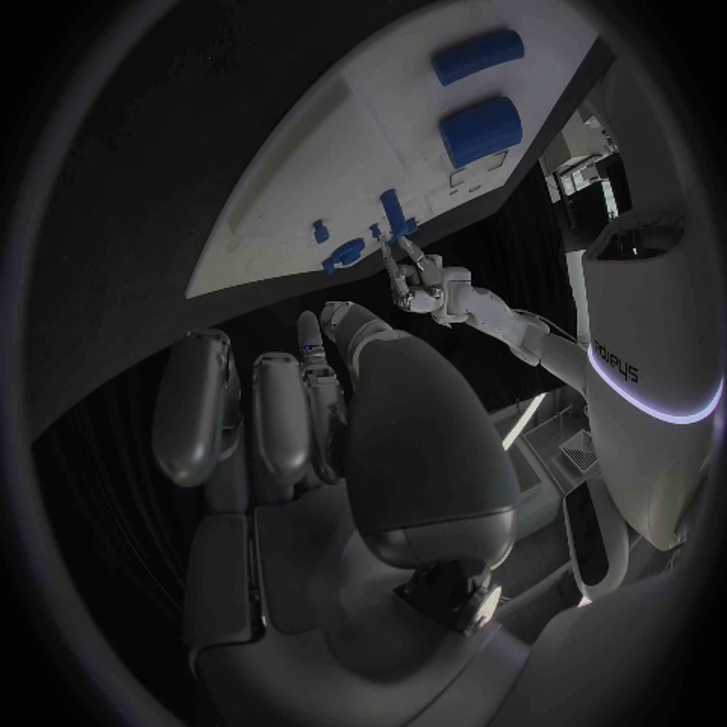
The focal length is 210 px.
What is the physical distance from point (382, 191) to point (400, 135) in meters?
0.052

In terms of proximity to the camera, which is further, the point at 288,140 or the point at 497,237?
the point at 497,237

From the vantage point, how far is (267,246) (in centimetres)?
18.6

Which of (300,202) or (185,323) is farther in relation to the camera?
(185,323)

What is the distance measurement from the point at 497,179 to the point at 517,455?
2.545 m

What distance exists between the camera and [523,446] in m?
1.906

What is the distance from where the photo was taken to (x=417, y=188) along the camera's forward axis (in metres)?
0.211

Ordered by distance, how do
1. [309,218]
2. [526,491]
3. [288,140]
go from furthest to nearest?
[526,491] > [309,218] > [288,140]

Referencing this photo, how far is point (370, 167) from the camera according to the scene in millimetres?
123

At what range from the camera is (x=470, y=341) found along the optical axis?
3.909ft

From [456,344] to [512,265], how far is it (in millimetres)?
603

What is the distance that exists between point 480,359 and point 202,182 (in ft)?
4.791

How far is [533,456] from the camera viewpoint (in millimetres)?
1765

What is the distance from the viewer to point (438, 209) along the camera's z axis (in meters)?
0.320

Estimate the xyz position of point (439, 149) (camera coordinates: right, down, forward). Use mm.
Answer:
(76, -159, 143)

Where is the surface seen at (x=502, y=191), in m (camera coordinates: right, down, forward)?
(0.325, -0.310, 0.335)

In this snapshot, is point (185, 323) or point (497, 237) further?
point (497, 237)

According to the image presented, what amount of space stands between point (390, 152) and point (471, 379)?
4.533ft

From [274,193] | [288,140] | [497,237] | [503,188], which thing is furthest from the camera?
[497,237]

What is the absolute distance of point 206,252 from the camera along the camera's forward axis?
134mm

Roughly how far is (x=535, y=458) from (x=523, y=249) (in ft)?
6.321

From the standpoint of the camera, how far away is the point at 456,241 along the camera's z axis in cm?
105.9

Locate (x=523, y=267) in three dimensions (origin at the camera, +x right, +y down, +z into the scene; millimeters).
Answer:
(1106, -506, 1056)
